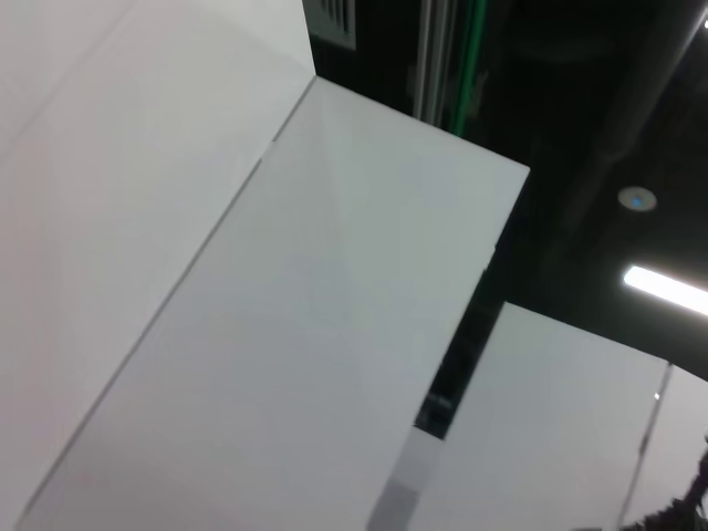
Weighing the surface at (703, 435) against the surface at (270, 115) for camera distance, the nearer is the surface at (270, 115).
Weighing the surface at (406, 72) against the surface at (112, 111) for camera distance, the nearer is the surface at (112, 111).
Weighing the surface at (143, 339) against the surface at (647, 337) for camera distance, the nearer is the surface at (143, 339).
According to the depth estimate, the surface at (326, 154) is 1077 millimetres from the camera.
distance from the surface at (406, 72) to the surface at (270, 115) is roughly 2326 millimetres
